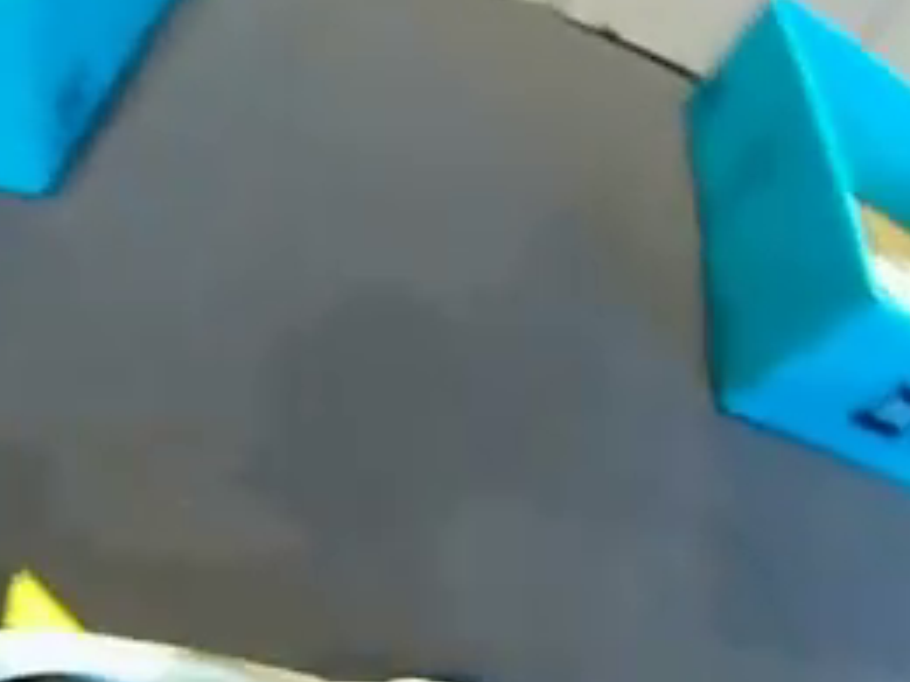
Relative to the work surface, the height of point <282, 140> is 0.0 cm.
